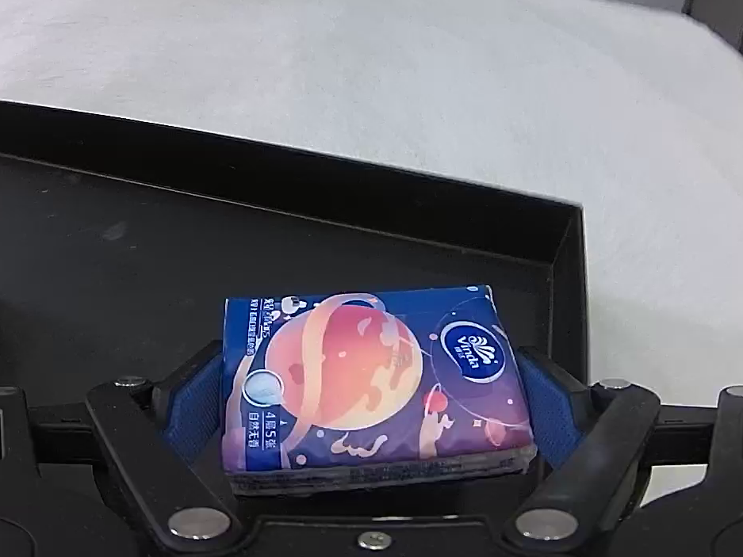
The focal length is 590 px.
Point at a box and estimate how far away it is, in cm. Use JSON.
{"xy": [346, 391], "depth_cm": 11.8}
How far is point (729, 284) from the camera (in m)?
0.24
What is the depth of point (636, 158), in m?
0.32
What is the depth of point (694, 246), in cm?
26.3
